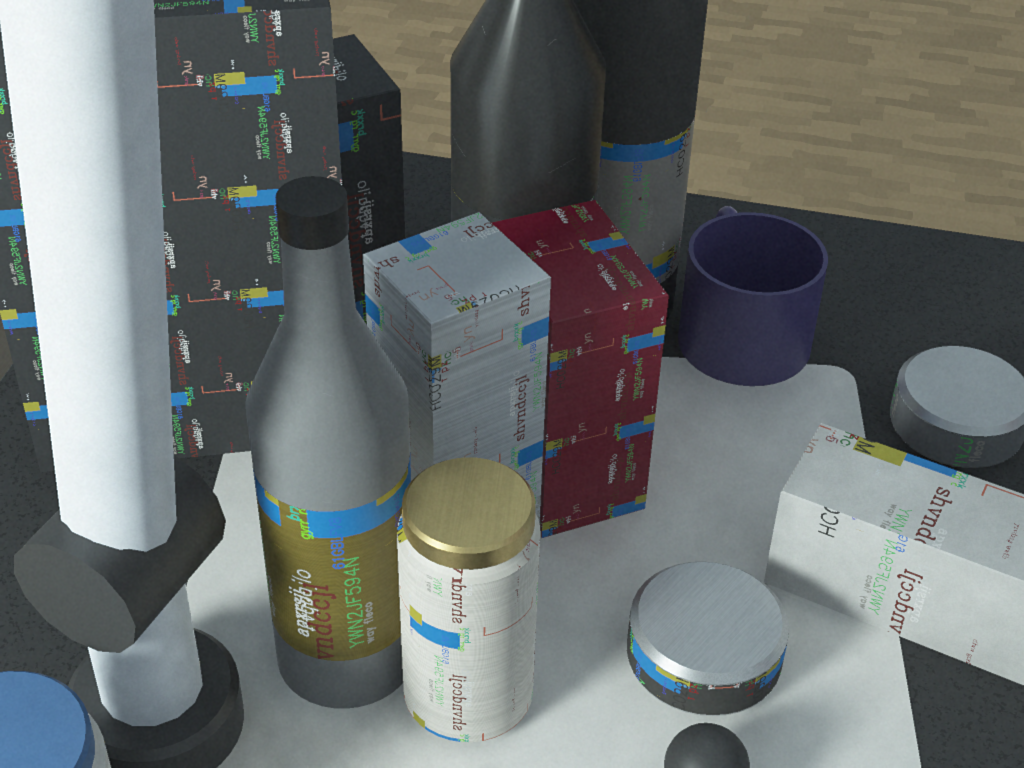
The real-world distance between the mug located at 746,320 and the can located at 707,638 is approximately 24.8 centimetres.
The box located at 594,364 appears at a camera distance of 84.2 centimetres.
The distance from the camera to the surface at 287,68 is 79.9 centimetres.
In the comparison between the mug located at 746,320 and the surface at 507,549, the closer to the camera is the surface at 507,549.
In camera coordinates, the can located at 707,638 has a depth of 82.0 centimetres.
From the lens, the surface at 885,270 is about 112.4 centimetres away.
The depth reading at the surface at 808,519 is 84.9 centimetres.
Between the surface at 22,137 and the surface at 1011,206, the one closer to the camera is the surface at 22,137.
